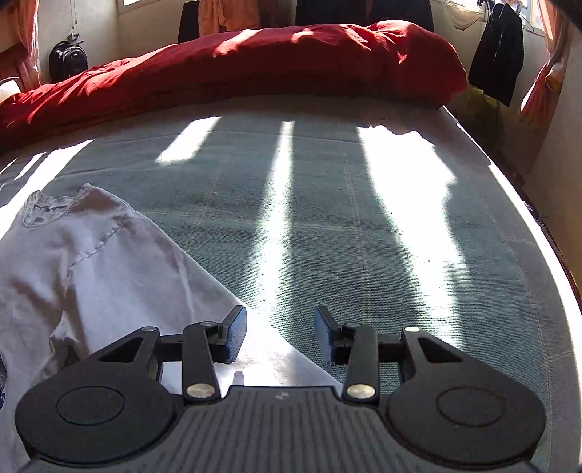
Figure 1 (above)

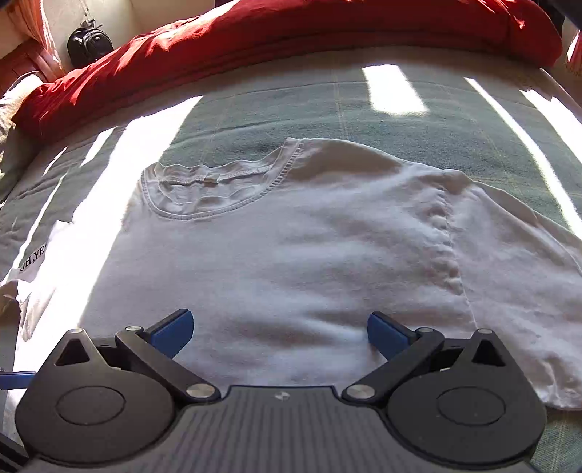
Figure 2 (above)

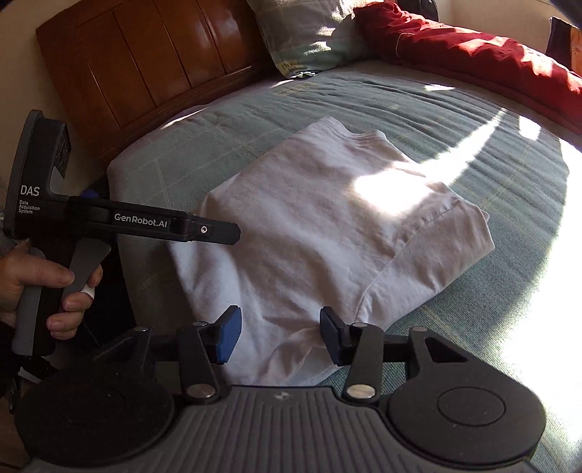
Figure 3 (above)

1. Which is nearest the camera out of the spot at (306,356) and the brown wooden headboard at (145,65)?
spot at (306,356)
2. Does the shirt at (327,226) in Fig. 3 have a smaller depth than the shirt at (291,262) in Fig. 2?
no
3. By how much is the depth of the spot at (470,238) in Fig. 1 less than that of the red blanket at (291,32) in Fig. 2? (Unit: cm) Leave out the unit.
16.1
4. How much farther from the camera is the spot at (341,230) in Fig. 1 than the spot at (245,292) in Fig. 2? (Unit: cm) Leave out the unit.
7.8
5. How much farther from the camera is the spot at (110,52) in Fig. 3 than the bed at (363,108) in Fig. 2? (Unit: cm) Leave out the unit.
22.5
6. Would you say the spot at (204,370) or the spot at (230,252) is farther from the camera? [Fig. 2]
spot at (230,252)
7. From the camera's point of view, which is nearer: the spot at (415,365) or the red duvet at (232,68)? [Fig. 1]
spot at (415,365)
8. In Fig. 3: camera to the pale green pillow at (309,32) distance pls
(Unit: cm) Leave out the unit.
65.1
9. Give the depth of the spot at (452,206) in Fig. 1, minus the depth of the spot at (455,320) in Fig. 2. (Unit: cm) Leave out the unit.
14.9
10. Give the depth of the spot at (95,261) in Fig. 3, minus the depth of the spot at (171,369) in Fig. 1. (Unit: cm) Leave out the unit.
2.5
